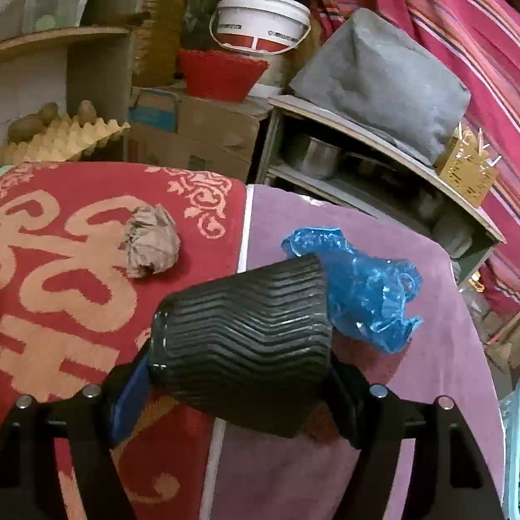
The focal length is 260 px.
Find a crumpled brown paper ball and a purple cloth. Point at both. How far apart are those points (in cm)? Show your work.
Crumpled brown paper ball: pixel (152, 242), depth ≈ 15.4 cm
Purple cloth: pixel (419, 393), depth ≈ 15.1 cm
Difference across the image ≈ 23.5 cm
Depth difference = 15.4 − 15.1 = 0.3 cm
Distance = √(difference across the image² + depth difference²) = √(23.5² + 0.3²) = 23.5 cm
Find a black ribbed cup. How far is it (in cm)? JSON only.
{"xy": [245, 343], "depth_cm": 9.2}
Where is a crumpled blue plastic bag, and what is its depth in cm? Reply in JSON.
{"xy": [369, 285], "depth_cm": 8.5}
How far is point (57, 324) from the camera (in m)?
0.138
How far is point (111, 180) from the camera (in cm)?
24.0
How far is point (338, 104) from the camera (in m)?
0.582
